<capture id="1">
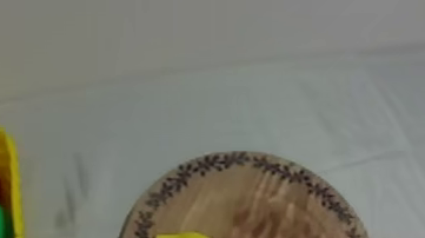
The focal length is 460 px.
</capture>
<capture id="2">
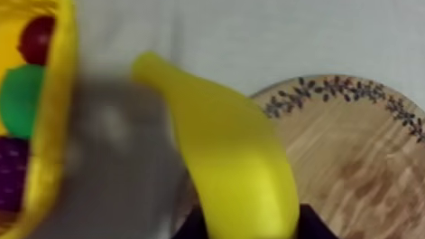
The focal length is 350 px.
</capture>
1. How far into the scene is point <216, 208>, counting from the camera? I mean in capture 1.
571 mm
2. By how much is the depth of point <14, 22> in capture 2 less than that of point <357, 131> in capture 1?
345 mm
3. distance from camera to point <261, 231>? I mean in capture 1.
549 mm
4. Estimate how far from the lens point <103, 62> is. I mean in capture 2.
350 mm
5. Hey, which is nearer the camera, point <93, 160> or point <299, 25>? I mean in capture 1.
Point <93, 160>
